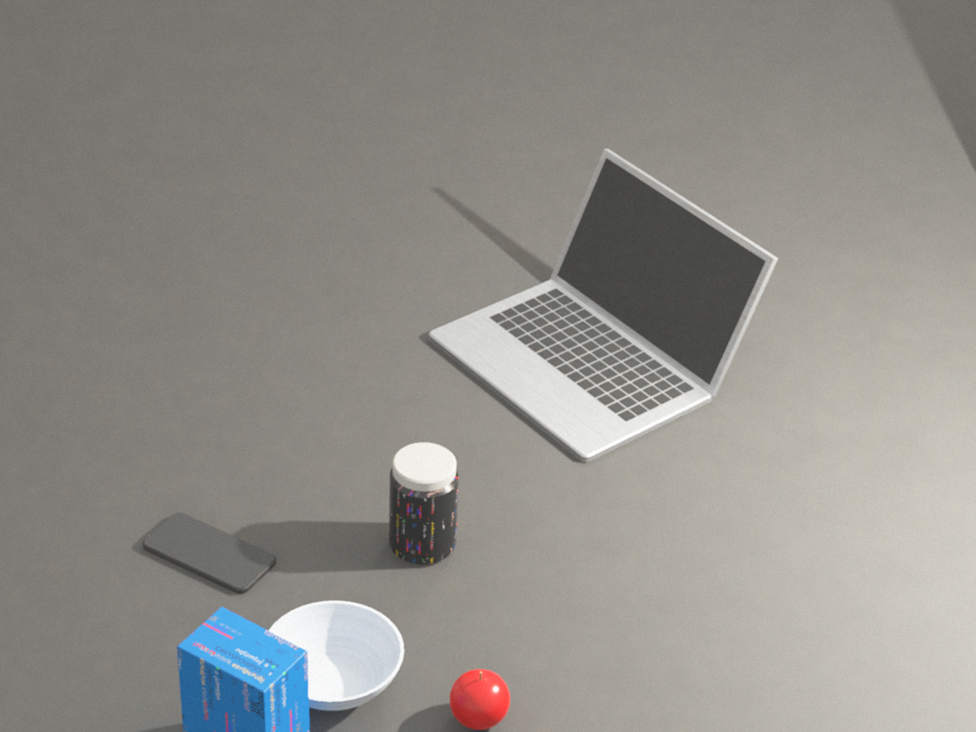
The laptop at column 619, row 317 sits 2.6 meters from the camera.
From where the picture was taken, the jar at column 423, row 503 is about 2.2 meters away.
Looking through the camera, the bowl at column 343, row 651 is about 2.2 meters away.
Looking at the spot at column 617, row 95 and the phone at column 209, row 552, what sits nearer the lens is the phone at column 209, row 552.
